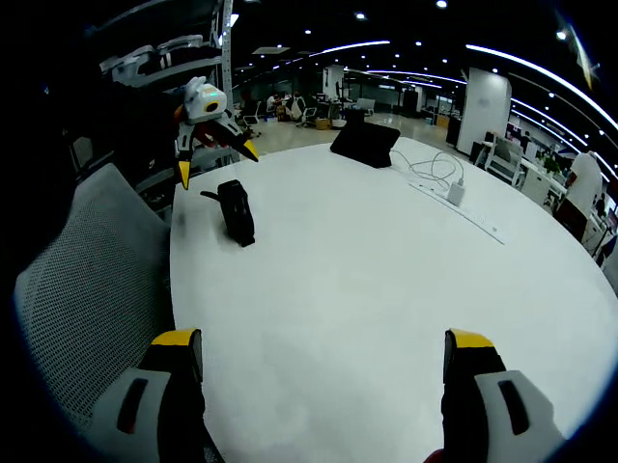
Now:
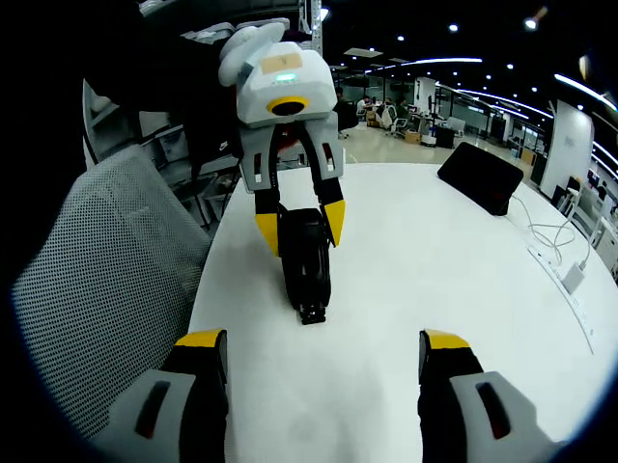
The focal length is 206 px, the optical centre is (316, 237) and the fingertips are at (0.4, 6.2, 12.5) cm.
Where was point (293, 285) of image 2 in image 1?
[230, 221]
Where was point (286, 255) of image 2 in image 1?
[223, 204]
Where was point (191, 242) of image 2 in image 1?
[156, 231]
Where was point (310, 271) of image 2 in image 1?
[239, 209]
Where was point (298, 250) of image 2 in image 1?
[230, 199]
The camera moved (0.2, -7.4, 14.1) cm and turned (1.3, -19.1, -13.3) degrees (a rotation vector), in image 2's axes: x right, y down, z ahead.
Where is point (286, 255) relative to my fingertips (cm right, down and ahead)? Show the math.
Same point in image 1: (223, 204)
Lens distortion: too large to triangulate
Depth: about 18.7 cm
Right of the camera = (x - centre x) * depth / focal length = (286 - 316) * 18.7 / 206 = -2.7 cm
Down from the camera = (y - centre y) * depth / focal length = (255 - 237) * 18.7 / 206 = 1.6 cm
Offset = (right, down, depth) - fingertips = (-2.7, 1.6, 18.7) - (0.4, 6.2, 12.5) = (-3.1, -4.6, 6.2) cm
Between the fingers? no
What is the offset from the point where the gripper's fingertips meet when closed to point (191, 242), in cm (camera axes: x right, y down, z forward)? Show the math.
Same point in image 1: (156, 231)
Lens distortion: too large to triangulate
Depth: about 26.7 cm
Right of the camera: about -18.6 cm
Down from the camera: about 0.8 cm
Offset = (right, down, depth) - fingertips = (-18.6, 0.8, 26.7) - (0.4, 6.2, 12.5) = (-19.0, -5.4, 14.2) cm
Between the fingers? no
